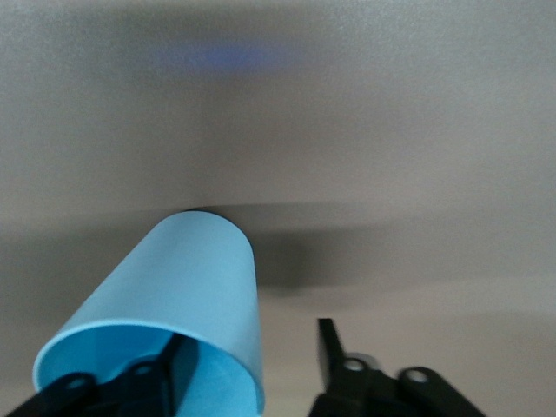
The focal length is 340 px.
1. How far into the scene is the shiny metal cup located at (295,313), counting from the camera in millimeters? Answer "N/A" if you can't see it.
N/A
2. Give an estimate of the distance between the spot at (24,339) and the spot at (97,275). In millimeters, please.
86 mm
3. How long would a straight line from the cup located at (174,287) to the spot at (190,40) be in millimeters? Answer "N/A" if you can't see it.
97 mm
